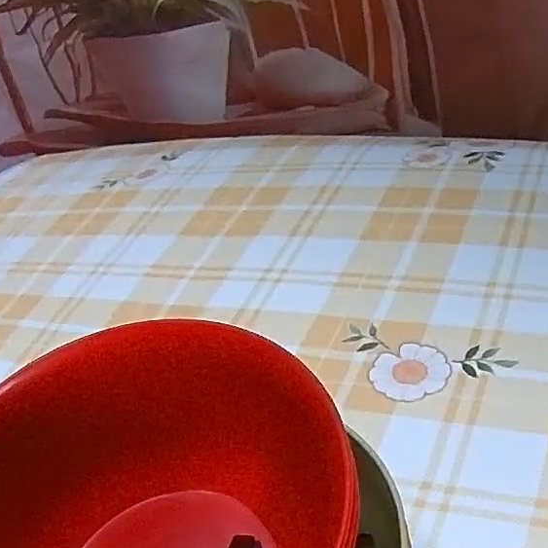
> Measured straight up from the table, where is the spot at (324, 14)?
2.2 inches
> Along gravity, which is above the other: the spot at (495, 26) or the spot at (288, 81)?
the spot at (495, 26)
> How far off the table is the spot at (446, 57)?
0.6 inches
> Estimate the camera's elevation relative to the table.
7.7 inches
